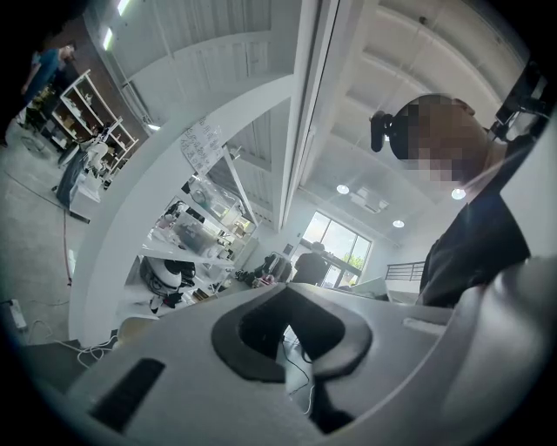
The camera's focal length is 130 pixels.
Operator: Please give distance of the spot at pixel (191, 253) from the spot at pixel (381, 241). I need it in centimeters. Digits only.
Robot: 772.4
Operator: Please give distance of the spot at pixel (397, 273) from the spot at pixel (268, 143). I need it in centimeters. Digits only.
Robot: 730.9
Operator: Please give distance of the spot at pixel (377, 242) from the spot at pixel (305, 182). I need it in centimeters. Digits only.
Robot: 474.3
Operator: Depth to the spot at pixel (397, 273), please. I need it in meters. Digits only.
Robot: 4.752
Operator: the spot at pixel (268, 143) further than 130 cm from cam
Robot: Yes.
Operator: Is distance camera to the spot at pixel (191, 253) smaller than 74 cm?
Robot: No.
